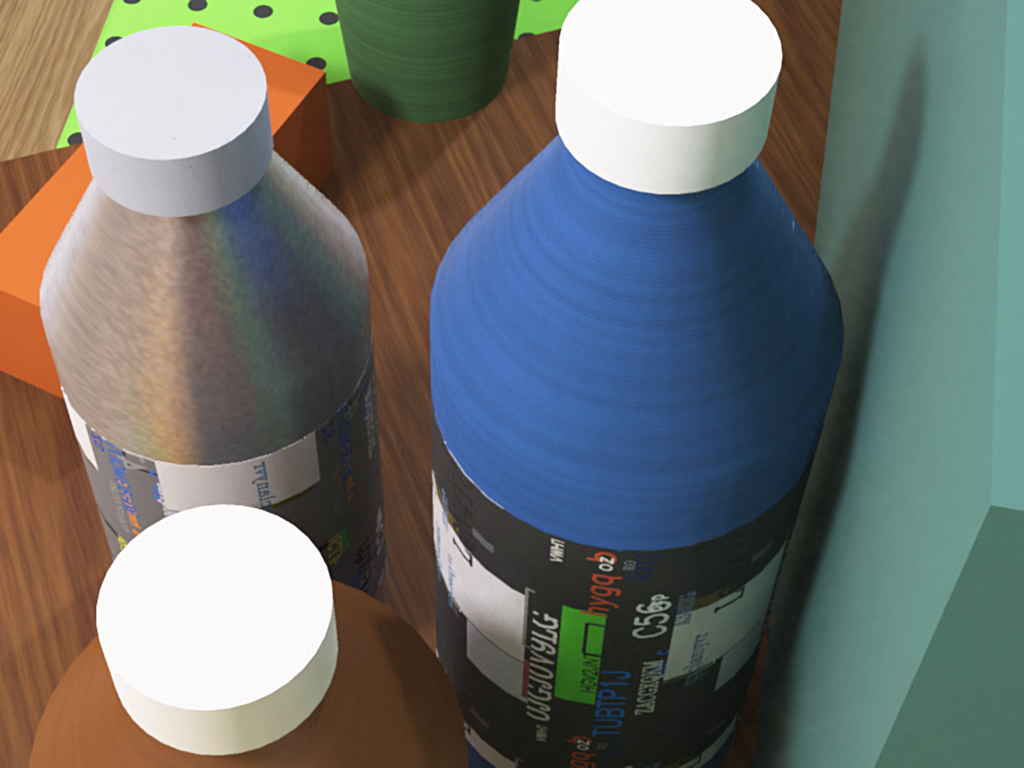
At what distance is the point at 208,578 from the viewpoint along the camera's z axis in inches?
9.01

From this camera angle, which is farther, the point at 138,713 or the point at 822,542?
the point at 822,542

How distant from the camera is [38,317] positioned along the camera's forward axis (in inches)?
16.03

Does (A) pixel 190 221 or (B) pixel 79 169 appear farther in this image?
(B) pixel 79 169

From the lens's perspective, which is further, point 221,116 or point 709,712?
point 709,712

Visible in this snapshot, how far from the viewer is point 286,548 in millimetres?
232

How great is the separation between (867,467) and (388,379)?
199 mm

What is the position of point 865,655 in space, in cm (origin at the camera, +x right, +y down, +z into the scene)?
(4.5, 3.5, 22.5)

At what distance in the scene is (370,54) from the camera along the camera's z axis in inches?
18.71

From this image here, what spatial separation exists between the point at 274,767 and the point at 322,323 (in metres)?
0.092

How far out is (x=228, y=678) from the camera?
22.0 cm

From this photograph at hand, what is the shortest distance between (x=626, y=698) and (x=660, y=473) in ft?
0.236

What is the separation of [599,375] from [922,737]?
82 mm

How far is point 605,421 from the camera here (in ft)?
0.855

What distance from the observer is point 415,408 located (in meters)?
0.433

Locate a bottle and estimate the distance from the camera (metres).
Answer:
(627, 402), 0.259 metres

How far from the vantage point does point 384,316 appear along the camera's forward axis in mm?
450

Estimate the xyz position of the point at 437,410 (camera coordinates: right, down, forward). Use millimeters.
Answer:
(-12, 4, 290)
